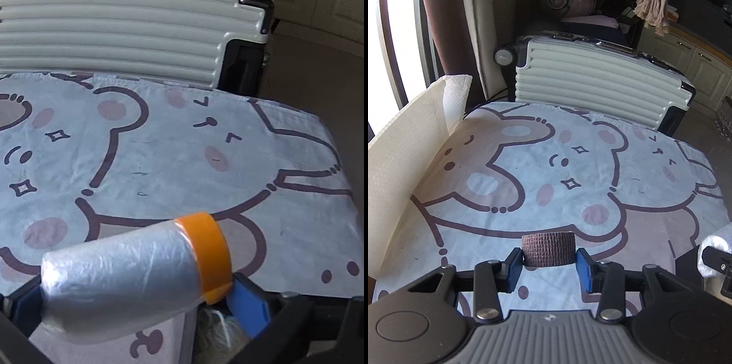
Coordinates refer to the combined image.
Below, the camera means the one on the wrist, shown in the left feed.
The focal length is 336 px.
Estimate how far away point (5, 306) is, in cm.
9.8
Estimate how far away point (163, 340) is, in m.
0.287
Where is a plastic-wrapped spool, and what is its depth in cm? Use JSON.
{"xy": [131, 280], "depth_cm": 11.7}
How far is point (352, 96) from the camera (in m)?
0.924
